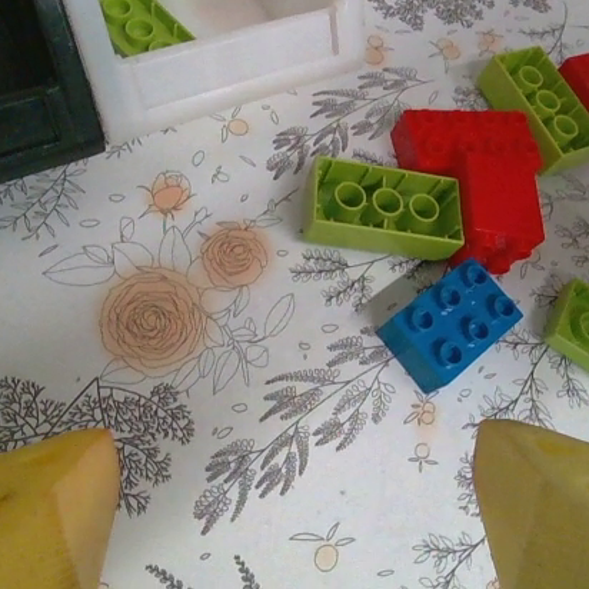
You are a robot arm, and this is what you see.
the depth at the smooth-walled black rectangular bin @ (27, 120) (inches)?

7.5 in

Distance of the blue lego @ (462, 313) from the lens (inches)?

8.5 in

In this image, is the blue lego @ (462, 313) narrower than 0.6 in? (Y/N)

N

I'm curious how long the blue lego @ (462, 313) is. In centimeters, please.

5.0 cm

